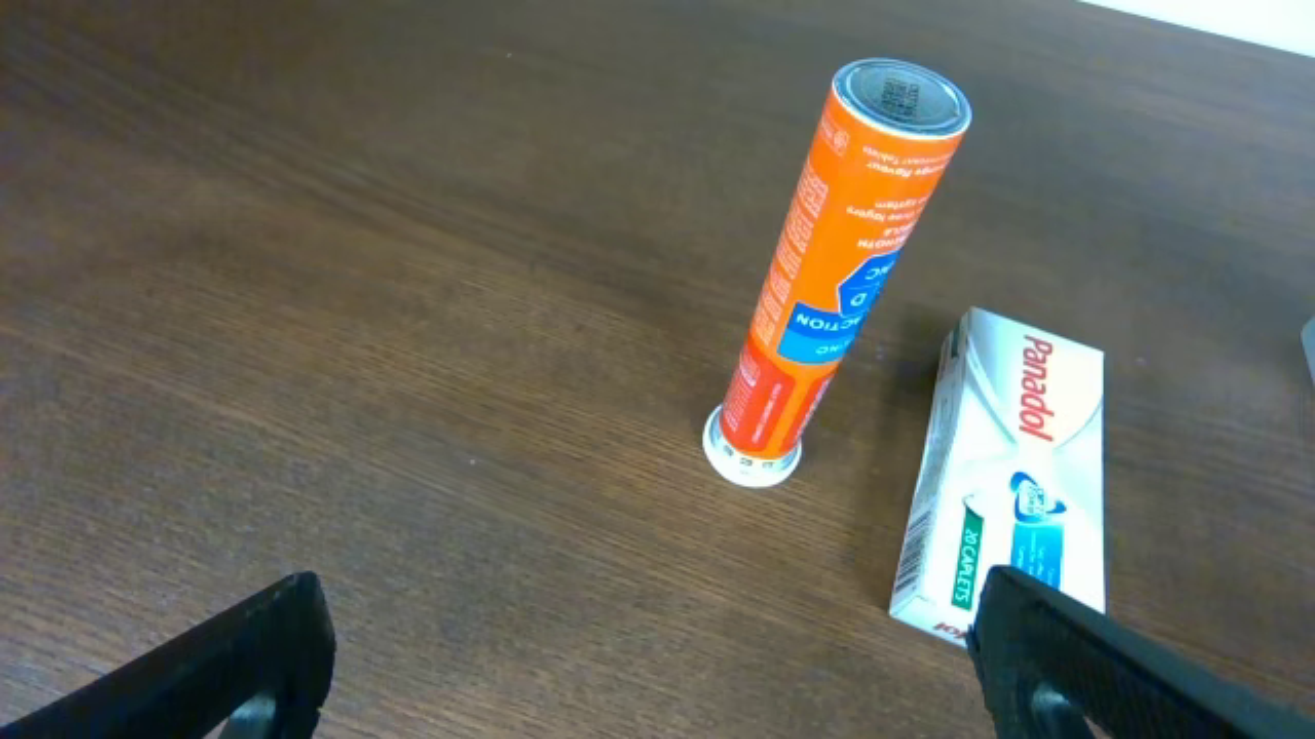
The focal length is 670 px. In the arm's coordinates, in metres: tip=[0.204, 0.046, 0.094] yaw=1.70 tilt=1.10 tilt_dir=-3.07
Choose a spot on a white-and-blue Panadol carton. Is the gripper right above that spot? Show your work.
White-and-blue Panadol carton: at (1007, 499)
Going straight down, the gripper lands at: (613, 728)
Error right in the picture ≈ 0.119 m
Error up in the picture ≈ 0.061 m
Picture right, in the arm's axes = (cos(yaw), sin(yaw)) = (cos(1.70), sin(1.70)) = (-0.129, 0.992)
Picture up, in the arm's axes = (-sin(yaw), cos(yaw)) = (-0.992, -0.129)
Move = error right × picture right + error up × picture up = 0.119 × (-0.129, 0.992) + 0.061 × (-0.992, -0.129) = (-0.076, 0.110) m
New position = tip + move = (0.204, 0.046) + (-0.076, 0.110) = (0.128, 0.156) m
Distance to move = √((-0.076)² + 0.110²) = 0.134 m
Lined up (within 0.02 m)? 0.134 ≥ 0.02, so no
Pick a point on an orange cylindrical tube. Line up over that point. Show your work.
Orange cylindrical tube: at (896, 113)
Going straight down, the gripper lands at: (613, 728)
Error right in the picture ≈ 0.045 m
Error up in the picture ≈ 0.088 m
Picture right, in the arm's axes = (cos(yaw), sin(yaw)) = (cos(1.70), sin(1.70)) = (-0.129, 0.992)
Picture up, in the arm's axes = (-sin(yaw), cos(yaw)) = (-0.992, -0.129)
Move = error right × picture right + error up × picture up = 0.045 × (-0.129, 0.992) + 0.088 × (-0.992, -0.129) = (-0.093, 0.033) m
New position = tip + move = (0.204, 0.046) + (-0.093, 0.033) = (0.111, 0.079) m
Distance to move = √((-0.093)² + 0.033²) = 0.099 m
Lined up before moving (within 0.02 m)? 0.099 ≥ 0.02, so no
